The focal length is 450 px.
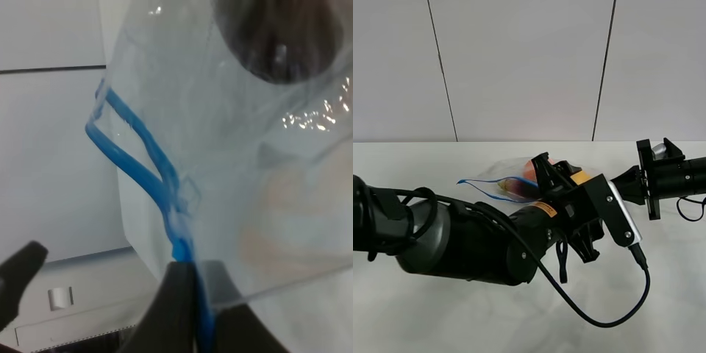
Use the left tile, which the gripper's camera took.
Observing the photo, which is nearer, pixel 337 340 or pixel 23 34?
pixel 337 340

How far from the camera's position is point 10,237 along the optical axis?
848 millimetres

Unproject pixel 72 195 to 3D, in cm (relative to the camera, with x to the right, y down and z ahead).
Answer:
(-19.8, 3.6, 85.8)

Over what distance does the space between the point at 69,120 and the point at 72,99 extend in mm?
40

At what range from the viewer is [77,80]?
78.0cm

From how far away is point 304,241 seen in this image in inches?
11.92

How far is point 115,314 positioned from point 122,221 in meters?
0.663

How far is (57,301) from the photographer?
1.381m

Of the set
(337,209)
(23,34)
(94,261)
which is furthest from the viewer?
(94,261)

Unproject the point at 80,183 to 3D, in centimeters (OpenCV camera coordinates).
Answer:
(-18.2, 1.3, 85.4)

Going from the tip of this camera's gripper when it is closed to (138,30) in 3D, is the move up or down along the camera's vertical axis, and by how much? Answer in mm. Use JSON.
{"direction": "up", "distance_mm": 204}

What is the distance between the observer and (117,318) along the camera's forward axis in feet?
4.857

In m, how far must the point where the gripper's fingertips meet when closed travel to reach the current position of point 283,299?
0.244

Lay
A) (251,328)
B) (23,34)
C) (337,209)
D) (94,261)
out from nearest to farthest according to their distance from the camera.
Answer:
(251,328) < (337,209) < (23,34) < (94,261)

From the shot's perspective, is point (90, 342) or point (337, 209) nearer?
point (337, 209)

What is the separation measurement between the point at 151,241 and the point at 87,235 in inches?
10.47

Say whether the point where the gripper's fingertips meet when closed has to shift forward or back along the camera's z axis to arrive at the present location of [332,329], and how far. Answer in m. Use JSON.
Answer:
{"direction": "forward", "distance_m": 0.174}

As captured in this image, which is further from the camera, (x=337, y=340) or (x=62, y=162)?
(x=62, y=162)

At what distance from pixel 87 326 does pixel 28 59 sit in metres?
0.984

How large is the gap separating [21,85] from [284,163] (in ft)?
1.877

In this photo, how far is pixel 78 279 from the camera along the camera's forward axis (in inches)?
53.94

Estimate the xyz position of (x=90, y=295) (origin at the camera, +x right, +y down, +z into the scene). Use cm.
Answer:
(-26.7, 37.3, 140.9)

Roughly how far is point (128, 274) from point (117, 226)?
537 millimetres

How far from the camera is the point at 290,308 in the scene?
0.336 meters

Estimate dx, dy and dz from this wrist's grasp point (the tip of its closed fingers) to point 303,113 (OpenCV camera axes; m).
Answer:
(0.076, -0.070, 0.165)

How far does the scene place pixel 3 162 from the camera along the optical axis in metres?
0.790

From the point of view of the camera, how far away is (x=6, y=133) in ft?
2.541
